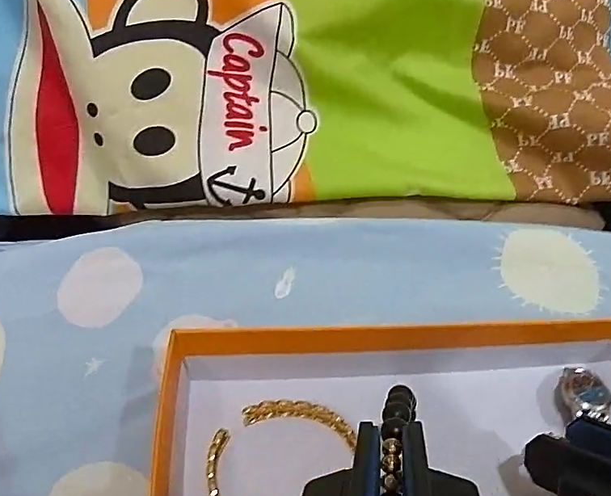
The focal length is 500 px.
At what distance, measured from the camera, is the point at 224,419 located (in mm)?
180

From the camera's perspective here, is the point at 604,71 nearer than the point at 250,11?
No

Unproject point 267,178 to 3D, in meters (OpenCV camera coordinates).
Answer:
(-0.025, -0.045, 0.319)

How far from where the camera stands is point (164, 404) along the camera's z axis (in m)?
0.160

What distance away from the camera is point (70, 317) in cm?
22.1

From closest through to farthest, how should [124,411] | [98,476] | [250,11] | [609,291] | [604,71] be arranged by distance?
[98,476], [124,411], [609,291], [250,11], [604,71]

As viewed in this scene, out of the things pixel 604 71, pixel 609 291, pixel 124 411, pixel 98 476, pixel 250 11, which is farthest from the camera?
pixel 604 71

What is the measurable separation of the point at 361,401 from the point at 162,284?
0.373 ft

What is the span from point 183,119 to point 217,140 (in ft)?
0.089

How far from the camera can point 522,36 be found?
33.6 centimetres

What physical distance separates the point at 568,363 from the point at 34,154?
341 mm

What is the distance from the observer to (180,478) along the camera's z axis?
16.0 cm

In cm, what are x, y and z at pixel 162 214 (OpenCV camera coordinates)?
(-9.3, -2.3, 31.3)

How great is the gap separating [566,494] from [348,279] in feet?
0.483

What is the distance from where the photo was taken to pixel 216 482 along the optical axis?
161 millimetres

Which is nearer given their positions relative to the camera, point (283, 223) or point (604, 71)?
point (283, 223)

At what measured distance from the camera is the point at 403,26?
0.328 metres

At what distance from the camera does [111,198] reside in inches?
12.30

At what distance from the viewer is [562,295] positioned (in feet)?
0.789

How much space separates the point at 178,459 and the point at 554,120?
33.2 cm

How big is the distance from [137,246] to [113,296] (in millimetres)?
34

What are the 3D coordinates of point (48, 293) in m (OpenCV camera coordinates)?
(-0.134, 0.019, 0.233)

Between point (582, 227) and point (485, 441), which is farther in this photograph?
point (582, 227)
